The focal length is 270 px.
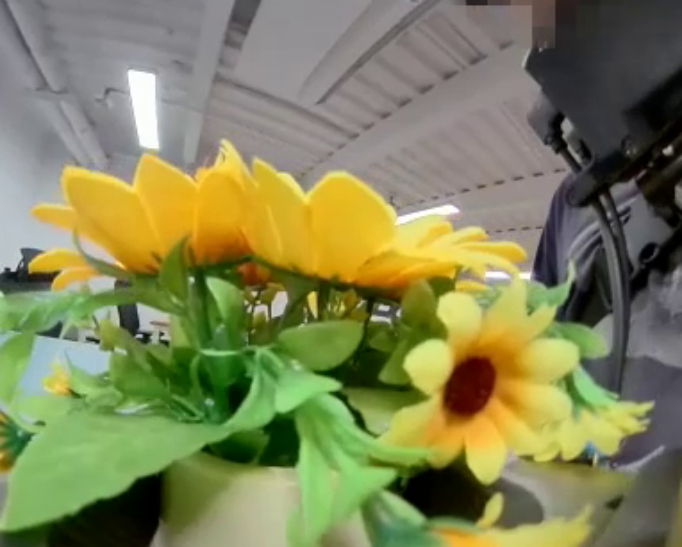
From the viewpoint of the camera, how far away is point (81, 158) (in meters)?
2.21

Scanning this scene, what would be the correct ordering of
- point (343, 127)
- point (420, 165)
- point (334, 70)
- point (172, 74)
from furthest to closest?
point (420, 165)
point (343, 127)
point (172, 74)
point (334, 70)

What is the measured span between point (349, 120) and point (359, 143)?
0.905 feet

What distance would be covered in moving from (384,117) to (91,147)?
10.094 ft

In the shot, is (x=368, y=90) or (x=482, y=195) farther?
(x=482, y=195)

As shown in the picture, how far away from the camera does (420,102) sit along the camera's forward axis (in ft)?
6.91

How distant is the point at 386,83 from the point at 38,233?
3.93 meters

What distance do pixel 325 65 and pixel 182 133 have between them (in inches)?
87.47

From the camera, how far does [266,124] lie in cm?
276.2

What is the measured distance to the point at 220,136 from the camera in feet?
9.81

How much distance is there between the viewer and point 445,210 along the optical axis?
2.96 metres

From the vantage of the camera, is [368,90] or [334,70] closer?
[334,70]

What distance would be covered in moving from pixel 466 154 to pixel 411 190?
3.865 feet

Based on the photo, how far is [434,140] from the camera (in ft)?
8.89

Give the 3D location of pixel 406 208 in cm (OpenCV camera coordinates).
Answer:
(104.1, -103.4, 434.4)

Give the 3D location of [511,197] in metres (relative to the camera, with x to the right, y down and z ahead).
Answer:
(2.063, -0.931, 3.085)

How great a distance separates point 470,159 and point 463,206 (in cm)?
84.7

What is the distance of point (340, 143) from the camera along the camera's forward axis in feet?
9.98

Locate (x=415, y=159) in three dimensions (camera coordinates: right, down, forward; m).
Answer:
(0.894, -1.336, 3.155)

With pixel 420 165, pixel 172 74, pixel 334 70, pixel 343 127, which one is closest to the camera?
pixel 334 70

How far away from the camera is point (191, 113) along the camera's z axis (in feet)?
6.89

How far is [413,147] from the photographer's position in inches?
114.74
